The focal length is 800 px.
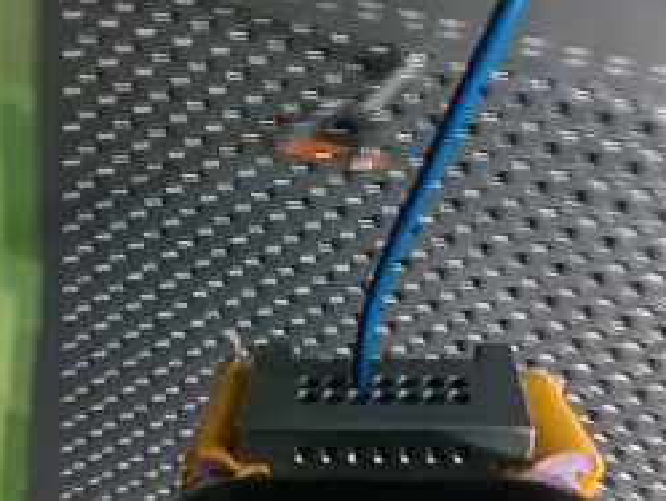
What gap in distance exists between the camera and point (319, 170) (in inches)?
16.87

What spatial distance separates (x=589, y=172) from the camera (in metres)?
0.394

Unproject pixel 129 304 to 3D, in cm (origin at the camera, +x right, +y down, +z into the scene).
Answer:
(-12.1, 3.2, 48.8)

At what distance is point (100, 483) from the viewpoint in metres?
0.547

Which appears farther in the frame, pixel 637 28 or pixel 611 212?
pixel 611 212

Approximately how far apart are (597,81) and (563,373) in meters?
0.159

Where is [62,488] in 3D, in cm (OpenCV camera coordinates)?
(-18.4, 16.3, 55.7)

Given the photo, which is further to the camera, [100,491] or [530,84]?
[100,491]

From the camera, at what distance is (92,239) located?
1.566 ft

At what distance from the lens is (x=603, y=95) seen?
37.9 centimetres

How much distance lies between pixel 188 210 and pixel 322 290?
87mm

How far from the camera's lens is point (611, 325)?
419 mm

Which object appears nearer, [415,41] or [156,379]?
[415,41]

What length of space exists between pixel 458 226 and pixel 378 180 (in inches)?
1.91

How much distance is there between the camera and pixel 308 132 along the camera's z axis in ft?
1.377

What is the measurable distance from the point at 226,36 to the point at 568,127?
0.579 feet

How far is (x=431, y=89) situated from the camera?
1.305 feet
